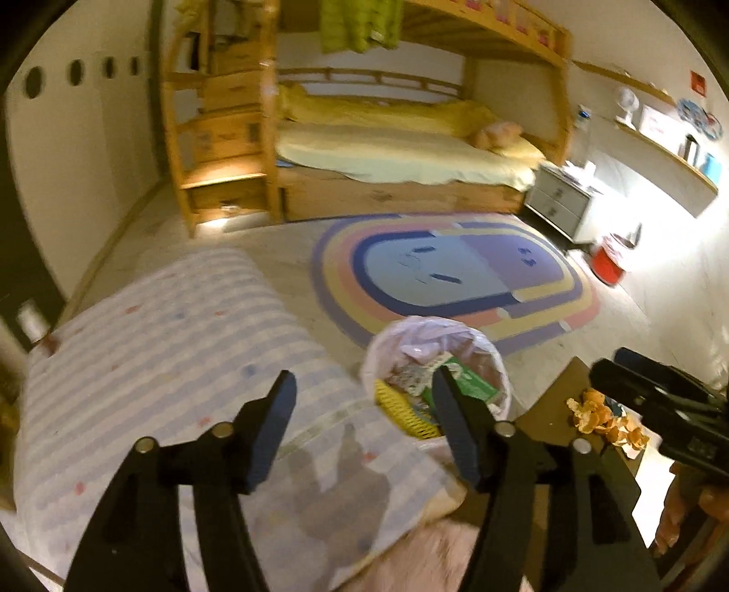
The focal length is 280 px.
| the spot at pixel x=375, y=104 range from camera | 205 centimeters. |
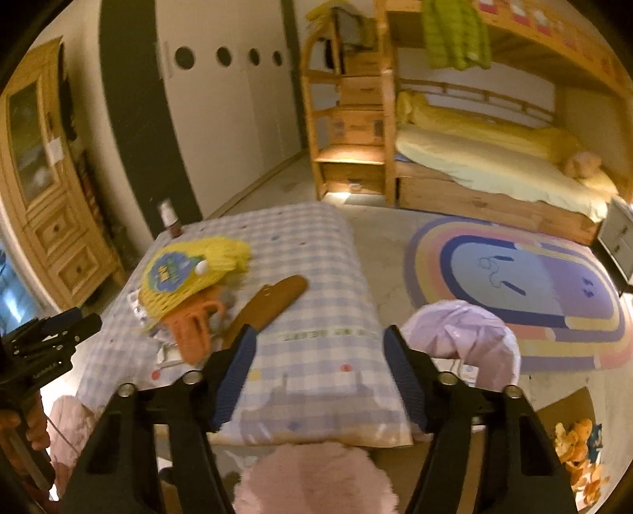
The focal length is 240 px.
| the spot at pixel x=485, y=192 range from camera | 105 centimeters. |
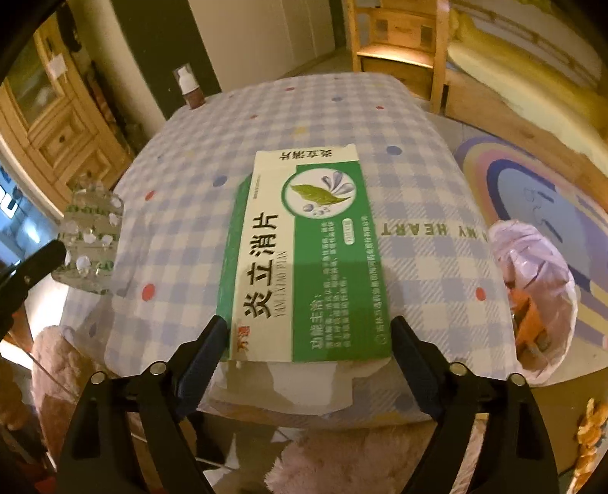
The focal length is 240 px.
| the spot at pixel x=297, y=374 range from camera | 11 centimeters. |
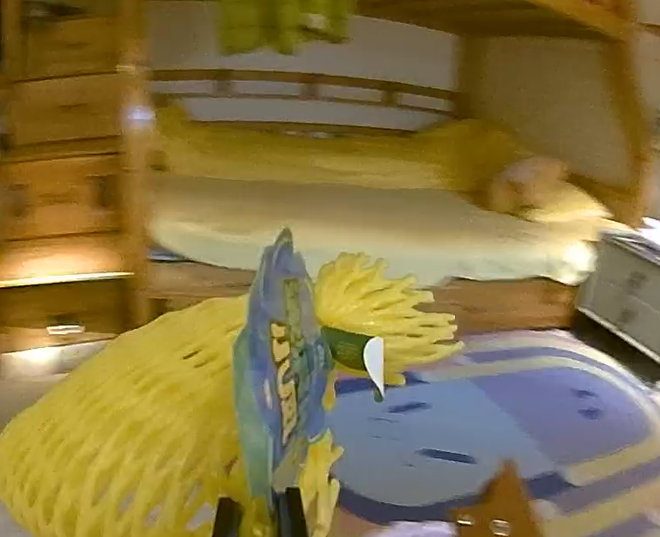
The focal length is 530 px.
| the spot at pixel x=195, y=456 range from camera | 13 centimeters. |
